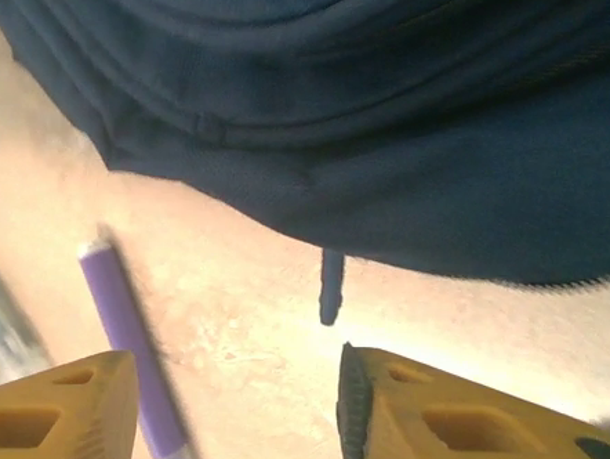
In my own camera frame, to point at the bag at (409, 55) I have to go up.
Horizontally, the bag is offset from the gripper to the right.
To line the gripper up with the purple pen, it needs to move 54 millimeters to the left.
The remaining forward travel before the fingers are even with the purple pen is 117 millimeters.
